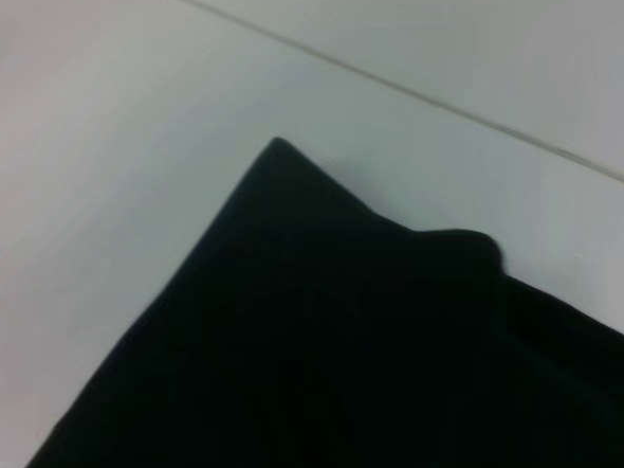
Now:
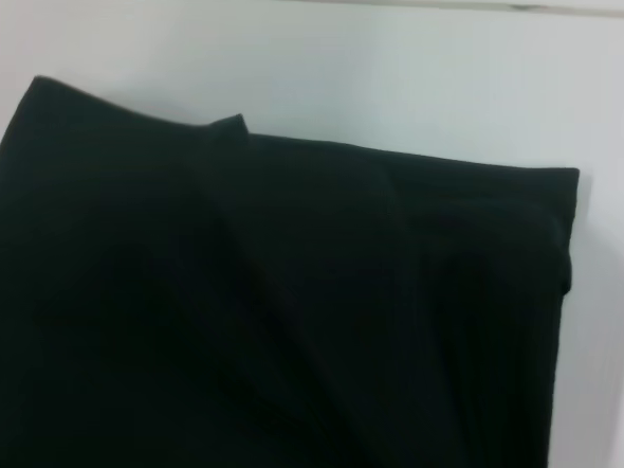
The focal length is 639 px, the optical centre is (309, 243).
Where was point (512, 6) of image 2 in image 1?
out of view
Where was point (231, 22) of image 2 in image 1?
[506, 151]
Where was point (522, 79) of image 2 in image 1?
out of view
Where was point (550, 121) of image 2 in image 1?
out of view
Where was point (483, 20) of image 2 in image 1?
out of view
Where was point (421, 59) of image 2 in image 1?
out of view
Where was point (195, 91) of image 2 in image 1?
[452, 206]
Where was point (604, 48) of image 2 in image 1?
out of view
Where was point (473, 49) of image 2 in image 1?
out of view
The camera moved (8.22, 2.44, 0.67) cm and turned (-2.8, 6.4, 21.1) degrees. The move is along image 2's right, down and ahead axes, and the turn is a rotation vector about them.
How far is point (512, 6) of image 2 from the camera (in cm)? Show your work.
Match in image 1: out of view, so can't triangulate
Estimated depth ≈ 31.2 cm
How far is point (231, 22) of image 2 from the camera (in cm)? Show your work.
Match in image 1: (506, 151)
Lens distortion: small
With the camera's turn undone = (506, 151) rotated by (2.8, -6.4, -21.1) degrees = (383, 71)
Shift in x = 383 - 231 = 152 px
Pixels from centre = 383 - 309 = 74 px
Depth = (focal length × move right - pixels from centre × move ahead) / shift = (639 × 8.22 - 74 × 0.67) / 152 = (5252.58 - 49.58) / 152 = 5203 / 152 = 34.2 cm
